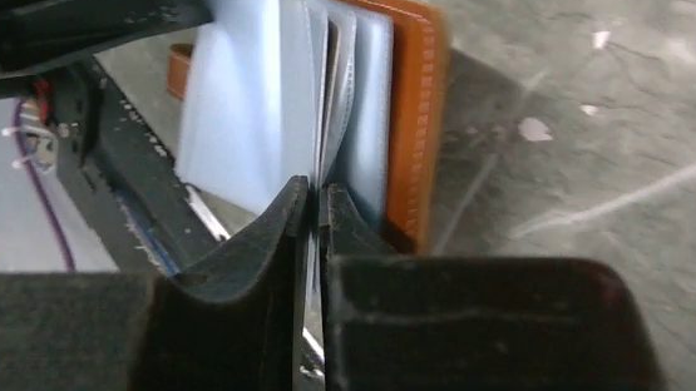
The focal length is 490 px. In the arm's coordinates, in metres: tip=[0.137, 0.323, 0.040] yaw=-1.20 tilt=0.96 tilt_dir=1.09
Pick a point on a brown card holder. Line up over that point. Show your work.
Brown card holder: at (420, 36)
Where the gripper would land: (330, 182)
Error right in the picture ≈ 0.021 m
Error up in the picture ≈ 0.044 m
Picture right, in the arm's axes = (cos(yaw), sin(yaw)) = (cos(-1.20), sin(-1.20)) = (0.362, -0.932)
Picture up, in the arm's axes = (-sin(yaw), cos(yaw)) = (0.932, 0.362)
Move = error right × picture right + error up × picture up = 0.021 × (0.362, -0.932) + 0.044 × (0.932, 0.362) = (0.049, -0.004) m
Target = tip + move = (0.137, 0.323) + (0.049, -0.004) = (0.186, 0.319) m
Length of the move = √(0.049² + (-0.004)²) = 0.049 m
Already lined up (within 0.02 m)? 0.049 ≥ 0.02, so no
